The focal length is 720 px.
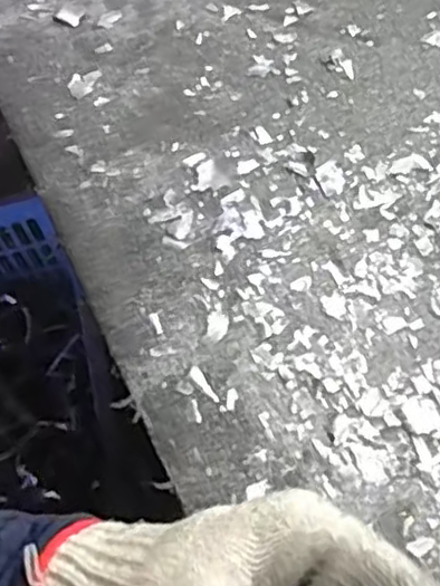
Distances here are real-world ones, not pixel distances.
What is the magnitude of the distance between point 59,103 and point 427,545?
365mm

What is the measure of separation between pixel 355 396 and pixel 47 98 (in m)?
0.30

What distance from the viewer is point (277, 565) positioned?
0.27 metres

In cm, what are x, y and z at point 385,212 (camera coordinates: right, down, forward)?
(10.4, -5.1, 44.1)

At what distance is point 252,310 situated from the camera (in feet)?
1.37

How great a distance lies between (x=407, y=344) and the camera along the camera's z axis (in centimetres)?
39.9

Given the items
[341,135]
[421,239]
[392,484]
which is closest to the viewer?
[392,484]

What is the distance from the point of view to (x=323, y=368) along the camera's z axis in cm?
39.6

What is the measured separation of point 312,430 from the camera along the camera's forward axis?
0.38 metres

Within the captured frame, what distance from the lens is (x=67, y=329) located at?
1.05m

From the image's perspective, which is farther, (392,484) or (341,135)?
(341,135)

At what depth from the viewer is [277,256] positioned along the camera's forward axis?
1.423 feet

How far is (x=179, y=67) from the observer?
1.721ft

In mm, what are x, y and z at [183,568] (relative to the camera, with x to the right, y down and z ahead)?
(-11, 92, 271)

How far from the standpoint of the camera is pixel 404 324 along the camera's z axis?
405 millimetres

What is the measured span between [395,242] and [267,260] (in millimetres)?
78

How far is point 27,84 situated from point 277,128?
19.2 cm

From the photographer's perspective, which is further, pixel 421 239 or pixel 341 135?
pixel 341 135

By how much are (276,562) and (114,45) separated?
40.6 cm

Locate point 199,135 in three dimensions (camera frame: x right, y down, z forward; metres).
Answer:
(-0.014, -0.110, 0.487)

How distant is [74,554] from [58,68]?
1.169ft

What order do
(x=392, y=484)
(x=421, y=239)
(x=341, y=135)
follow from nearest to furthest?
(x=392, y=484)
(x=421, y=239)
(x=341, y=135)
